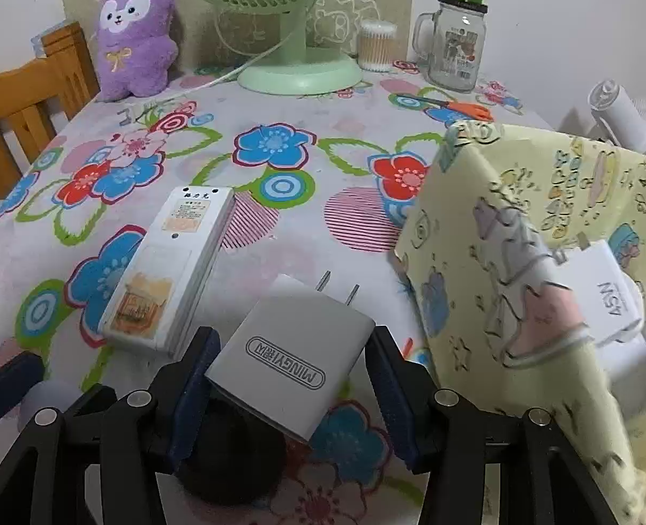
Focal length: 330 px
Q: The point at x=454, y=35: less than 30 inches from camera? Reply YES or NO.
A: YES
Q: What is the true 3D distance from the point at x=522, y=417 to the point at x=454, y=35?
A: 18.1 inches
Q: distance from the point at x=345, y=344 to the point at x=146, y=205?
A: 8.1 inches
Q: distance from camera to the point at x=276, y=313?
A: 4.2 inches
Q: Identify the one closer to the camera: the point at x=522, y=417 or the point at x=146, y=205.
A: the point at x=522, y=417
